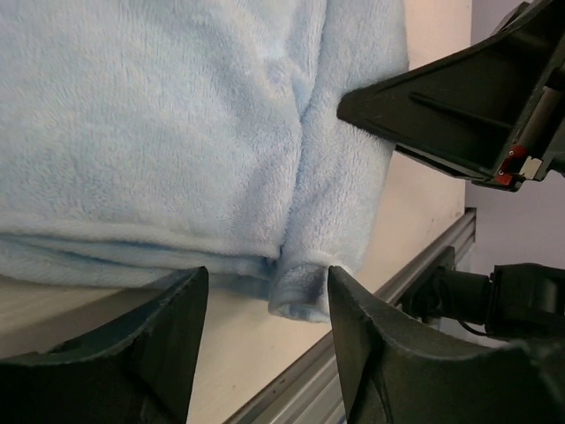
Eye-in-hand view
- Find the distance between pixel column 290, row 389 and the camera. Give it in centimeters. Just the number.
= 22.3
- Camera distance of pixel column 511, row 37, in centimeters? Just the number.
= 15.4
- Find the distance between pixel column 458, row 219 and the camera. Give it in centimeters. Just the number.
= 59.6
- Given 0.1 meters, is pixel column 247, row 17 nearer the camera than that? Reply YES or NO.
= NO
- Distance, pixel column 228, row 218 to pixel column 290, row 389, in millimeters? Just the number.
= 134
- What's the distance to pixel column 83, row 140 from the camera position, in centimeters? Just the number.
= 10.7
